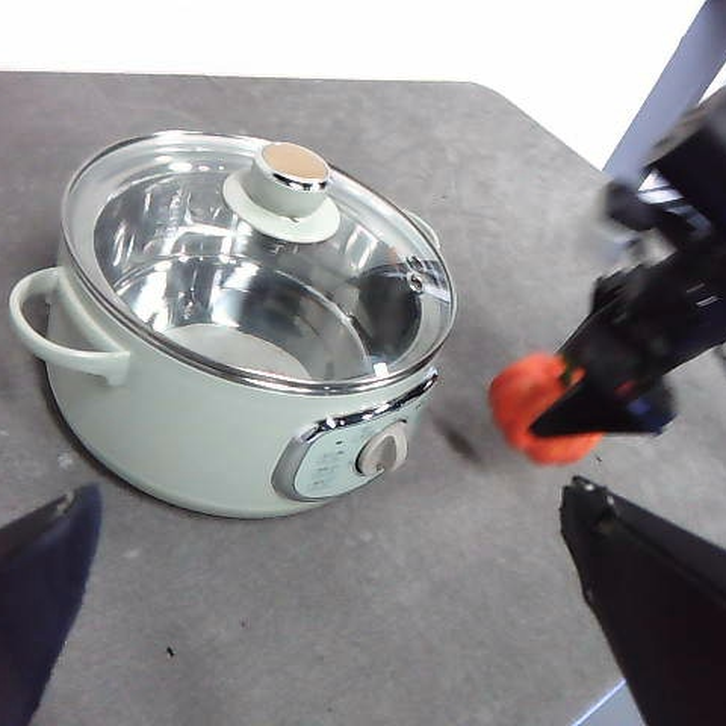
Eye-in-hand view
Query: Along the gripper's pointing direction, how far is the fingertip plane from the pot near column 236, row 351? Use mm.
Result: The pot near column 236, row 351 is 385 mm ahead.
Query: The pot near column 236, row 351, left or right of the fingertips, and how much? Use mm.
Result: Maybe 76 mm to the left.
